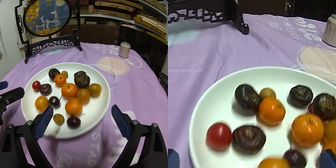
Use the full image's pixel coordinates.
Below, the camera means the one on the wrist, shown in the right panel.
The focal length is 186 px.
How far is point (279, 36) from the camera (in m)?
0.50
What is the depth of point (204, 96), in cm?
24.3
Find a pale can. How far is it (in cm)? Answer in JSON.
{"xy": [335, 30], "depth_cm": 47.6}
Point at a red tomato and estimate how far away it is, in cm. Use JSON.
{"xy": [219, 136], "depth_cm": 20.4}
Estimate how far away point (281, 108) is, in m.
0.25
